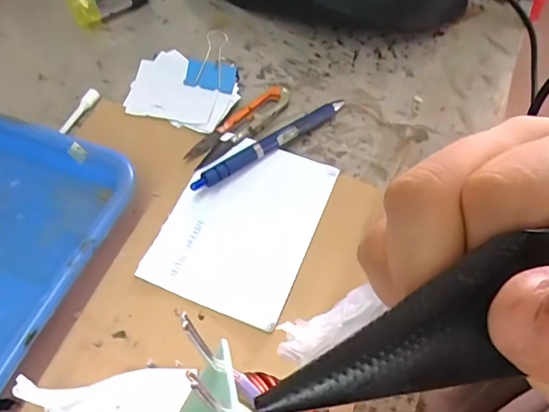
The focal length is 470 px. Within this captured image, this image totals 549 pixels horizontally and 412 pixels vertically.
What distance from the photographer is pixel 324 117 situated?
1.214ft

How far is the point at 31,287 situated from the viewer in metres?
0.292

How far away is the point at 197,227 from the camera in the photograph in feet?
1.048

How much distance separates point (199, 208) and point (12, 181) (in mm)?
134

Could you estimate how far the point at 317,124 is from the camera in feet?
1.217

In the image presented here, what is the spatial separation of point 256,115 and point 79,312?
186mm

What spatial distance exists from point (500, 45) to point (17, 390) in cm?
45.8

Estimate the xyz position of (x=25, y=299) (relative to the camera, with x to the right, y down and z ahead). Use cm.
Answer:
(-15.3, 5.7, 28.9)

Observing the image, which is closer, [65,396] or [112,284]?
[65,396]

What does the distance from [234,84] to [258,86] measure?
0.028 metres

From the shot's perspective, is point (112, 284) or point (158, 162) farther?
point (158, 162)

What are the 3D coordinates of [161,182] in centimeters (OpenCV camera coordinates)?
(-8.0, -1.7, 33.4)

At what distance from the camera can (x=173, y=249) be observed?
310 mm

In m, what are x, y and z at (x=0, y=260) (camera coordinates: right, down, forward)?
(-0.176, 0.035, 0.302)

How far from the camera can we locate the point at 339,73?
405 millimetres

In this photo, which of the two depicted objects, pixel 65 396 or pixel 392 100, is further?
pixel 392 100

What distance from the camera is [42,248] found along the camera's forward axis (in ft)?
1.002

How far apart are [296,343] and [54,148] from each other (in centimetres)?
23.7

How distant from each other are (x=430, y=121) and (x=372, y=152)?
0.059 meters

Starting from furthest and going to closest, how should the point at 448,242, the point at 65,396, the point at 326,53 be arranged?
the point at 326,53, the point at 65,396, the point at 448,242

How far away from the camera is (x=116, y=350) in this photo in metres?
0.280

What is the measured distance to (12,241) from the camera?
30.8 centimetres

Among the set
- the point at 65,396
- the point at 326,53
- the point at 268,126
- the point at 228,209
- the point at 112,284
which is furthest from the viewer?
the point at 326,53
